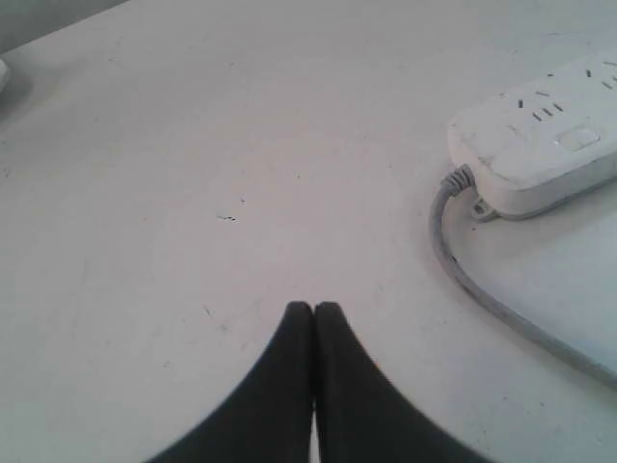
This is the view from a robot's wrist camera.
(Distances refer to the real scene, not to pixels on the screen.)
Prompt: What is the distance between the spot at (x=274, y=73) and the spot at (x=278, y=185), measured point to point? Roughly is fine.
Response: Best guess: 13 cm.

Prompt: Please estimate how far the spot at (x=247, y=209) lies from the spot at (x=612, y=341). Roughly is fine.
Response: My estimate is 19 cm.

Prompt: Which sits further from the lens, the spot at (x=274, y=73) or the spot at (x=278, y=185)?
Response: The spot at (x=274, y=73), I'd say.

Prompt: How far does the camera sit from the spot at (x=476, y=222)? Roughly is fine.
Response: Roughly 24 cm from the viewpoint.

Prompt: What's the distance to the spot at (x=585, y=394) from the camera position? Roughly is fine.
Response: 17 cm, roughly.

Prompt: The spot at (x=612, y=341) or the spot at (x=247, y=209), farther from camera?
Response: The spot at (x=247, y=209), I'd say.

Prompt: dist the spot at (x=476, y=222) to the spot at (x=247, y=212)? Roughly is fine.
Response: Around 13 cm, point to point.

